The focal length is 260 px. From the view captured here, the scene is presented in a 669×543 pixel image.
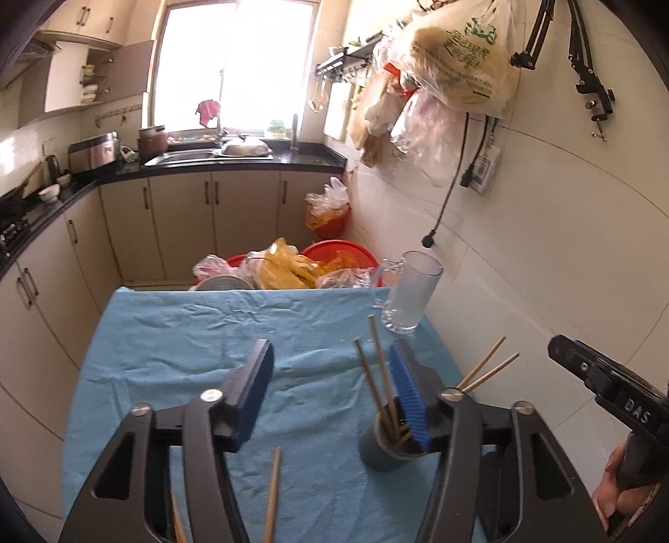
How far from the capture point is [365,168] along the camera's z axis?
3.513 ft

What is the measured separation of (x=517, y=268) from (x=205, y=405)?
547 mm

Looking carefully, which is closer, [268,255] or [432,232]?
[432,232]

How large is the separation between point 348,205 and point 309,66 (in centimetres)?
109.1

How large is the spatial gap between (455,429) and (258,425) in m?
0.319

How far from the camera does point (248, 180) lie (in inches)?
48.12

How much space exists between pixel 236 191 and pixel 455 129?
1.095m

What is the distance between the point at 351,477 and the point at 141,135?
1895mm

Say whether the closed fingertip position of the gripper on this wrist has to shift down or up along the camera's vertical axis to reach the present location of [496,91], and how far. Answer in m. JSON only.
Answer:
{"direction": "up", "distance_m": 0.386}

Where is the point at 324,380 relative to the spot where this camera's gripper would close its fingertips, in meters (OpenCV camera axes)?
(-0.013, 0.127, 0.254)

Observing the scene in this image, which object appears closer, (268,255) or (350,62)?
(268,255)

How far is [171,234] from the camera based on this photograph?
1258mm

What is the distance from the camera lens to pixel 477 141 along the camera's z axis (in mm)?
466

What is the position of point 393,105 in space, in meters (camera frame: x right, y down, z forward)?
(0.202, -0.576, 0.696)

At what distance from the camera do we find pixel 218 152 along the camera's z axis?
129.5cm

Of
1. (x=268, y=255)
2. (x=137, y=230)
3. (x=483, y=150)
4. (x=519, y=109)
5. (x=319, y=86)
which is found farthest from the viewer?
(x=319, y=86)

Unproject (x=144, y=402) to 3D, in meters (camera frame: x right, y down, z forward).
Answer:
(-0.280, 0.185, 0.274)

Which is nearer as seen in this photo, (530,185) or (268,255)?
(530,185)

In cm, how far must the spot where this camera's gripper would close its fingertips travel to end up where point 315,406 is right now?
26.6

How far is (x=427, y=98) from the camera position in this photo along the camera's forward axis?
0.465 m

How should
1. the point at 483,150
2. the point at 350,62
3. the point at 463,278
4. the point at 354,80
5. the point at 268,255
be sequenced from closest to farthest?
the point at 483,150
the point at 463,278
the point at 268,255
the point at 350,62
the point at 354,80

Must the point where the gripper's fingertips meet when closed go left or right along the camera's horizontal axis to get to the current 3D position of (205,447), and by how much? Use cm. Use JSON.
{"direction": "left", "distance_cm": 3.5}

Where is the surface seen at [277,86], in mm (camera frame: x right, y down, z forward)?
(-383, -1347, 1404)

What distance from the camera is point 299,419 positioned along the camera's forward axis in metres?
0.323

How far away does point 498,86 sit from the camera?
304 millimetres

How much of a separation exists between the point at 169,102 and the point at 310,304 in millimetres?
1876

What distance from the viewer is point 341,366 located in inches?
16.12
